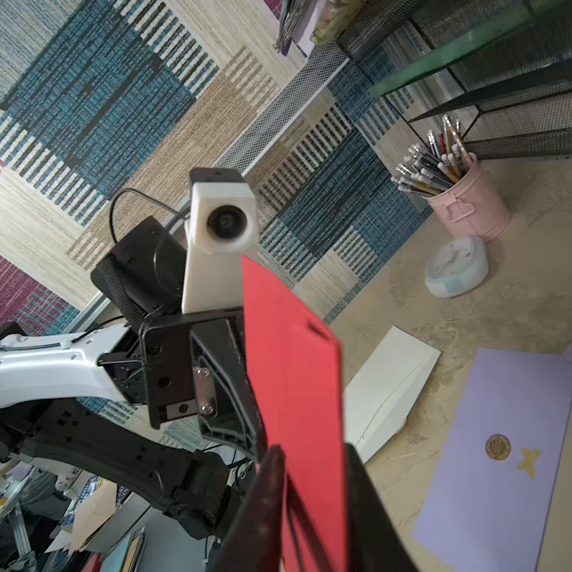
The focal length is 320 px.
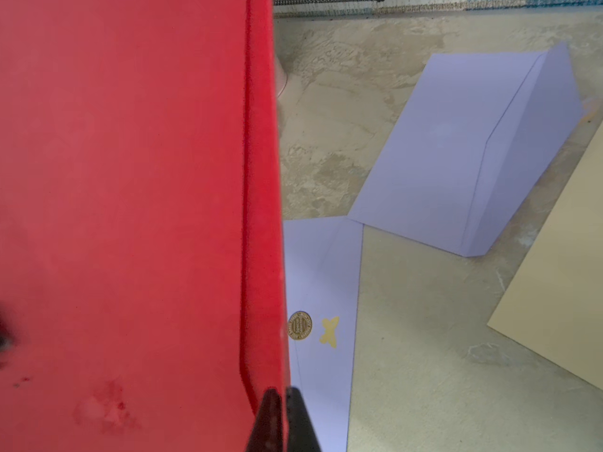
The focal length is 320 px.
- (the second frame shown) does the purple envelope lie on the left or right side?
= right
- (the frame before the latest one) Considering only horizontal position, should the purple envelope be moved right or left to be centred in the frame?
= left
